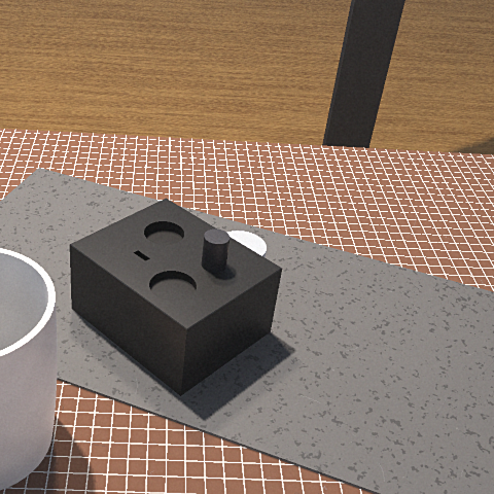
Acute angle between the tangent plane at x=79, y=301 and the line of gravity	0°
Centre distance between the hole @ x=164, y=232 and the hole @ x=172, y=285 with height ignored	59 mm
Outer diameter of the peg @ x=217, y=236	17 mm
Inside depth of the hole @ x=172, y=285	6 mm
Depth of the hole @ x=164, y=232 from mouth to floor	8 mm
